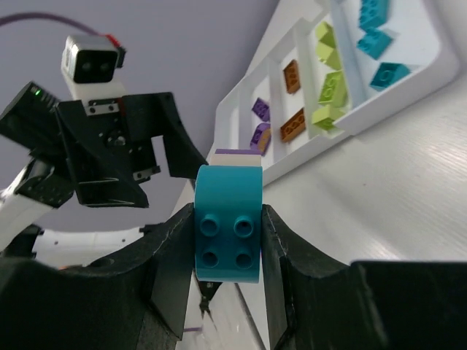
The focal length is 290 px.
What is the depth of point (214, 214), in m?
0.134
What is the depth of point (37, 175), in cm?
35.4
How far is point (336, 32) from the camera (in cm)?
41.8
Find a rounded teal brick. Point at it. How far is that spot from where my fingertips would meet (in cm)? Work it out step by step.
Where the fingertips would meet: pixel (229, 209), depth: about 14.9 cm
Rounded teal brick: pixel (228, 247), depth: about 13.5 cm
Ahead = object depth - fingertip depth = 13.5 - 14.9 = -1.4 cm
Right of the fingertips: about 0.0 cm
Down from the fingertips: about 1.6 cm
Total distance = sqrt(ahead^2 + right^2 + down^2) = sqrt((-1.4)^2 + 0.0^2 + 1.6^2) = 2.1 cm
